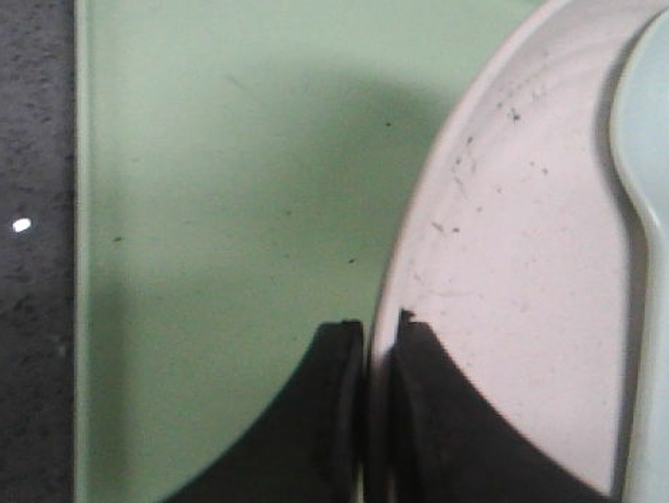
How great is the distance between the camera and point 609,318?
0.169 meters

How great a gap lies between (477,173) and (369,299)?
14.0cm

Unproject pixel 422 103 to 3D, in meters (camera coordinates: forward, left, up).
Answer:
(0.326, -0.042, 0.070)

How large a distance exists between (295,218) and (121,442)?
100mm

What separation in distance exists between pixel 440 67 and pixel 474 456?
29.0 cm

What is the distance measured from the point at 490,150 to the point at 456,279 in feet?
0.097

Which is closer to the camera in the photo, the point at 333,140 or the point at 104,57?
the point at 104,57

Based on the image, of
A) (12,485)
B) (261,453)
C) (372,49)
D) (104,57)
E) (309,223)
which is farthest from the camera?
(372,49)

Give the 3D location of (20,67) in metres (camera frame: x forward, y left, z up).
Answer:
(0.234, 0.103, 0.061)

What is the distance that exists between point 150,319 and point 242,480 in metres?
0.170

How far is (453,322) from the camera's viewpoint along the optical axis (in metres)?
0.143

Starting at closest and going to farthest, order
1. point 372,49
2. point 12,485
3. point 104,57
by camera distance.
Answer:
point 12,485 < point 104,57 < point 372,49

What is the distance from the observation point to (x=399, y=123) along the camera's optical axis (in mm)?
315

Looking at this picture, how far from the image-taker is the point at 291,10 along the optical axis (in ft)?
0.984

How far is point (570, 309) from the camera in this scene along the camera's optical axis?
0.162 m

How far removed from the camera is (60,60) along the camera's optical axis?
0.242 m

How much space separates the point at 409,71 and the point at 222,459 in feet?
0.910

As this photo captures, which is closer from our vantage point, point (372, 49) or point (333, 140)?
point (333, 140)

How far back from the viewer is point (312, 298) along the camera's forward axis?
10.52 inches

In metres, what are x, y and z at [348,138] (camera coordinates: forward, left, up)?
(0.297, -0.006, 0.048)

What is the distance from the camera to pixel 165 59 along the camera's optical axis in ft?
0.859

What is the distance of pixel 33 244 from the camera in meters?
0.223

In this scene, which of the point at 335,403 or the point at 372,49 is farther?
the point at 372,49
